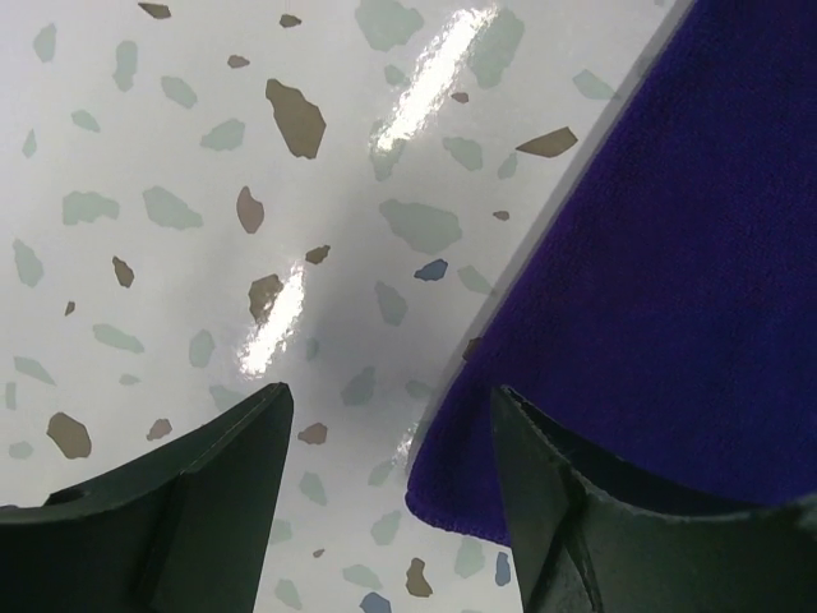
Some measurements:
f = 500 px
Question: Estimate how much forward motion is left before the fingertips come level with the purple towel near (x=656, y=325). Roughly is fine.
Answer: ~26 millimetres

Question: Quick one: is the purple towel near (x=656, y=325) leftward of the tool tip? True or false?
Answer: false

